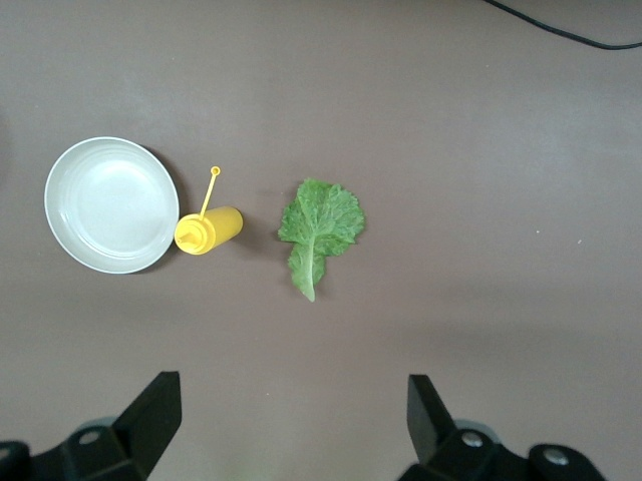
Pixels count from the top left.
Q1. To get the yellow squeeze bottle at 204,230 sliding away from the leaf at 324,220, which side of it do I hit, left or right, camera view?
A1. Right

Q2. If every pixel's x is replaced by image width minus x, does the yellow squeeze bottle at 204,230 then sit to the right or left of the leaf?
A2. Right

